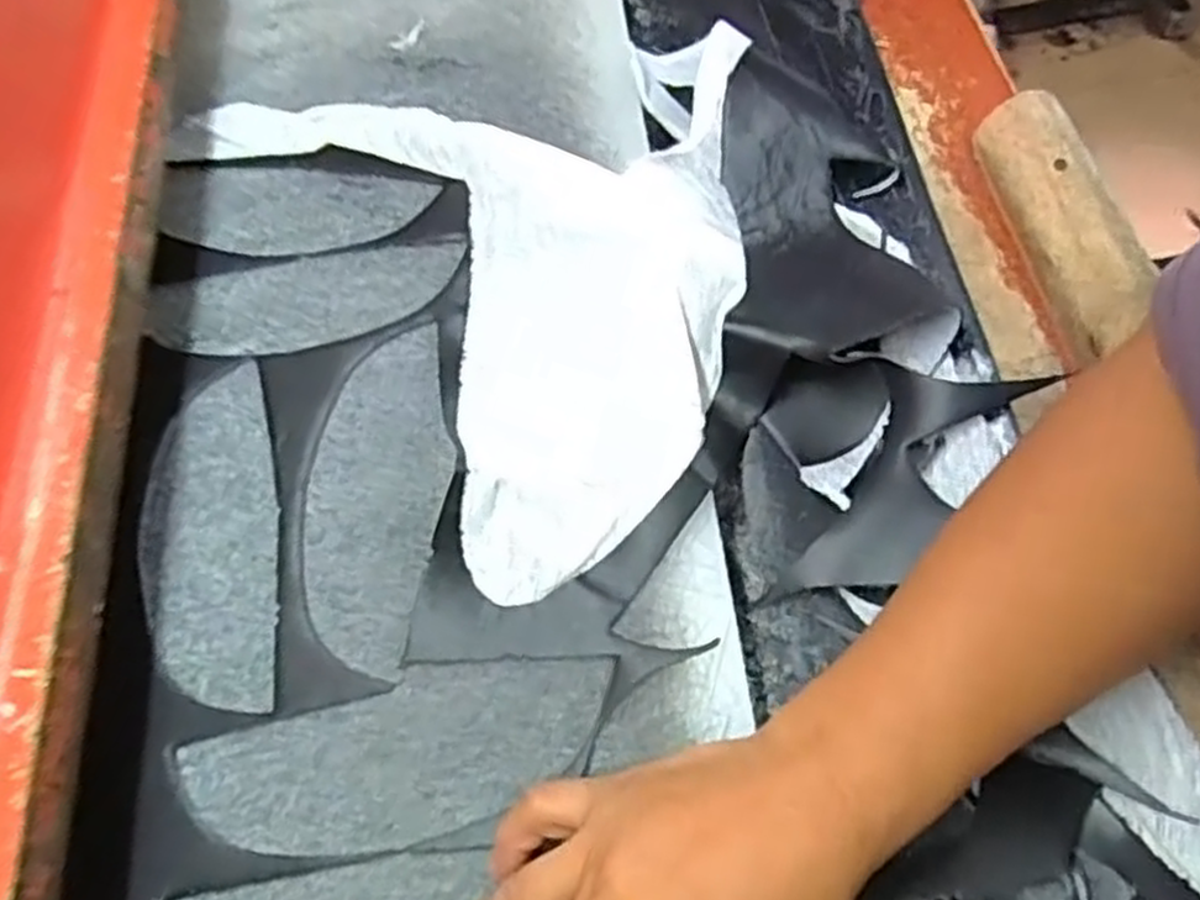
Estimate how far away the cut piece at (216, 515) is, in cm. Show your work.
Edges: (239, 365), (232, 711)
True size ≈ 15.8 cm
Size in pixels = √((239 − 232)² + (711 − 365)²) = 346 px
Focal length ≈ 950 px
Depth = focal length × true size ÷ size in pixels = 950 × 15.8 ÷ 346 = 43.4 cm
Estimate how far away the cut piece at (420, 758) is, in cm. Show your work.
Edges: (191, 812), (612, 668)
True size ≈ 17.7 cm
Size in pixels = √((612 − 191)² + (812 − 668)²) = 445 px
Depth = focal length × true size ÷ size in pixels = 950 × 17.7 ÷ 445 = 37.8 cm
